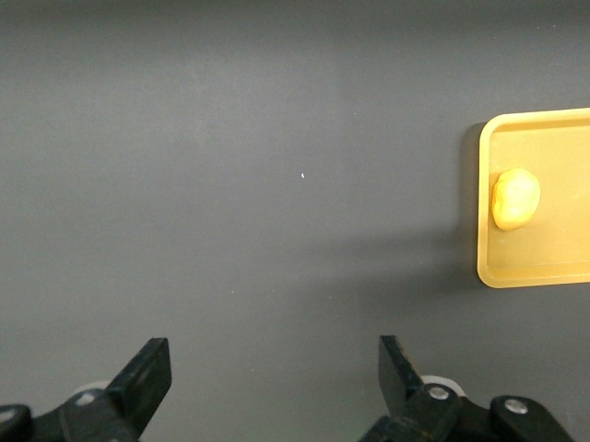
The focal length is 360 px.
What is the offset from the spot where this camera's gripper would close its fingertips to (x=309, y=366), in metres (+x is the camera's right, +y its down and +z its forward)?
(0.029, 0.173, 0.430)

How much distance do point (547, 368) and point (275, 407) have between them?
46.3 centimetres

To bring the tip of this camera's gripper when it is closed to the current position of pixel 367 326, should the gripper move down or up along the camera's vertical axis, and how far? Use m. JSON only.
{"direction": "down", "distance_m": 0.104}

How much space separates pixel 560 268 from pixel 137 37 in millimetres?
730

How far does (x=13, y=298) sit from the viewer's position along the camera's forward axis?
577mm

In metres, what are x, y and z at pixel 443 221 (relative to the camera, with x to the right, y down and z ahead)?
(0.227, -0.005, 0.555)

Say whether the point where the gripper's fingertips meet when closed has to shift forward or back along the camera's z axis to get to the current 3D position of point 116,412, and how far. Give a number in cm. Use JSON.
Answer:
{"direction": "back", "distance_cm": 6.3}

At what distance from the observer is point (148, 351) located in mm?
136

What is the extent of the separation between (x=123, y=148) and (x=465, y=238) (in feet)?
1.787

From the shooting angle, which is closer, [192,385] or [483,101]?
[483,101]

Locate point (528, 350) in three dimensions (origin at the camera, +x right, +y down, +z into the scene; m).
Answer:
(0.384, 0.209, 0.589)

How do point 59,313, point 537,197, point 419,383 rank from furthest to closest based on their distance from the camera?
point 59,313 > point 537,197 > point 419,383

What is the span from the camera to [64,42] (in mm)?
514

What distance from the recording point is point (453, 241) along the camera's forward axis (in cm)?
56.0

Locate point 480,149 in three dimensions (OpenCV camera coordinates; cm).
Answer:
(26.5, -10.9, 51.4)

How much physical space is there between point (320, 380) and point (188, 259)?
298 millimetres

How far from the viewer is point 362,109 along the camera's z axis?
52.8 centimetres

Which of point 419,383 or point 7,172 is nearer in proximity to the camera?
point 419,383

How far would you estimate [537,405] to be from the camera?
0.097 metres

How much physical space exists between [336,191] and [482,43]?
29.9cm

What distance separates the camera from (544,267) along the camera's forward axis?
0.558m

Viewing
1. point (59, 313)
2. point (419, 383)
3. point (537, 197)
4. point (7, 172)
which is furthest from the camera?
point (59, 313)

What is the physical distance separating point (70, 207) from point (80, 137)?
11.0 centimetres

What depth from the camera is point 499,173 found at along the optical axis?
0.537m

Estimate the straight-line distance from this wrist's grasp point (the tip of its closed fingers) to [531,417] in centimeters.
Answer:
10.2

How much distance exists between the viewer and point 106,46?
0.514m
